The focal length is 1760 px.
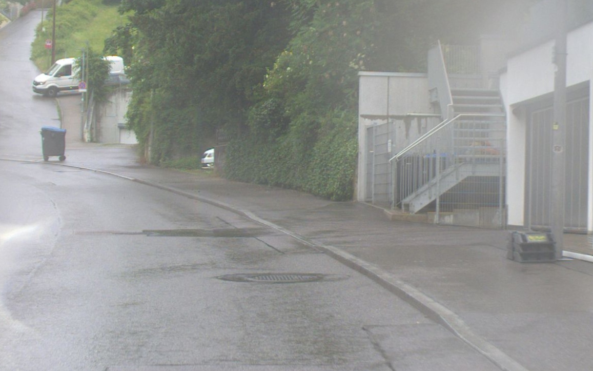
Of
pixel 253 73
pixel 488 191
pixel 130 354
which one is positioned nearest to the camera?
pixel 130 354

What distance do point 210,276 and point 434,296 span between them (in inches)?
165

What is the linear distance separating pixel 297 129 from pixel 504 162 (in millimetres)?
12860

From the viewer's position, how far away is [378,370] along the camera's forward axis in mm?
11749

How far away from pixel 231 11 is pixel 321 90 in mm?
3801

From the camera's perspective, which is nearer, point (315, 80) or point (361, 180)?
point (361, 180)

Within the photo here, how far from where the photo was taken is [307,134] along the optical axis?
4297 centimetres

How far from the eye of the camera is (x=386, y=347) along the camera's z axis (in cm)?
1305

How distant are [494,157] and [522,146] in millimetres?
1730

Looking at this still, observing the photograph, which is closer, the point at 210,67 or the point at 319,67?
the point at 319,67

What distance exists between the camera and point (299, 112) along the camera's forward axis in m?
47.2

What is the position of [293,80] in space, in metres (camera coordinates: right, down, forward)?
(-0.08, -2.65, 44.74)

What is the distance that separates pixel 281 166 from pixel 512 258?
90.6ft

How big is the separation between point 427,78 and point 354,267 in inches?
678

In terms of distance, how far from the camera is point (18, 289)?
59.0ft

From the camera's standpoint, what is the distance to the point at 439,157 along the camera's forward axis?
37178mm

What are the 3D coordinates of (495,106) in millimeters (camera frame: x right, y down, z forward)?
(4113, -1621, 36252)

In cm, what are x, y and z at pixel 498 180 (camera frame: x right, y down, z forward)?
(406, -10, 3529)

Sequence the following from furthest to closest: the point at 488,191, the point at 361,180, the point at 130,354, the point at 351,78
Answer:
1. the point at 351,78
2. the point at 361,180
3. the point at 488,191
4. the point at 130,354

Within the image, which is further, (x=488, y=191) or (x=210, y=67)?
(x=210, y=67)

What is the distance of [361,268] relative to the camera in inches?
812

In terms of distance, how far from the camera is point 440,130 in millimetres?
38135

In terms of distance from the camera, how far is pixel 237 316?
15338 mm
